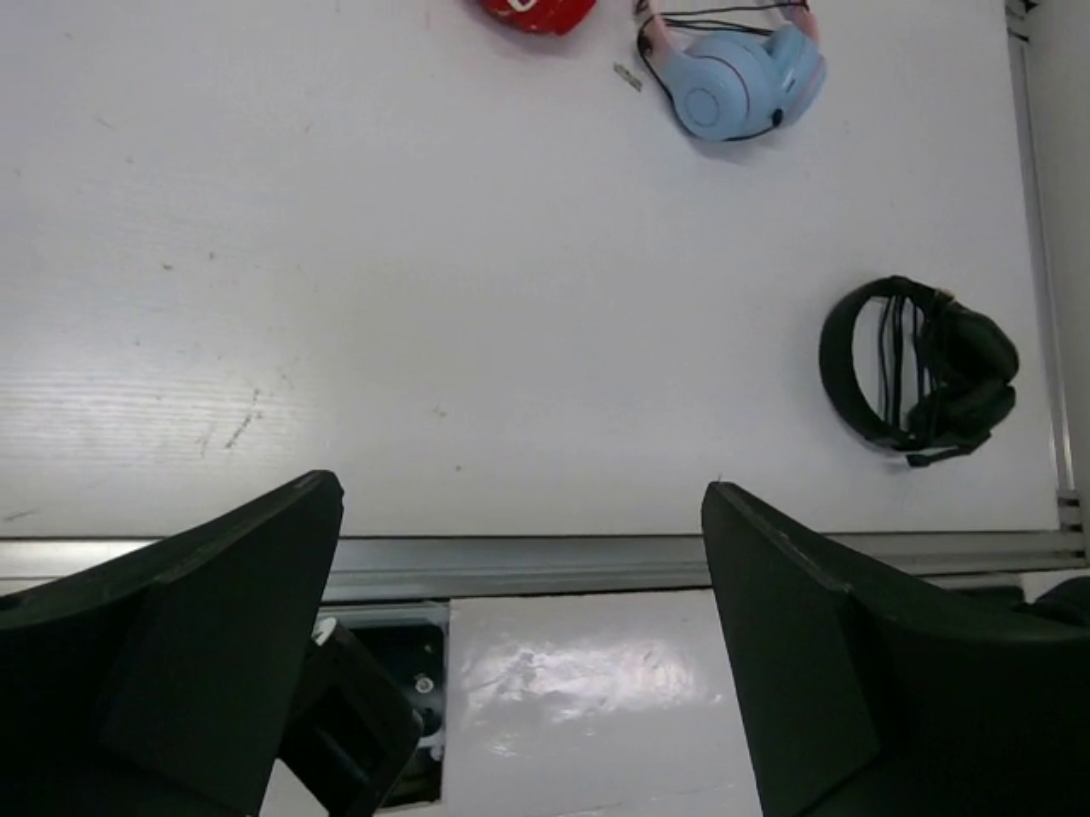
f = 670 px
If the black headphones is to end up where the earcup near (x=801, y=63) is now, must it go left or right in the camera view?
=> left
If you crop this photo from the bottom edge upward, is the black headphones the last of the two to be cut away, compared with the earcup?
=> no
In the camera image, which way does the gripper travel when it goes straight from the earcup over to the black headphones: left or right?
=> right
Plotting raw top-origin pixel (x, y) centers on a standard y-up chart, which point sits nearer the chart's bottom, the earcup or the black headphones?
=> the earcup
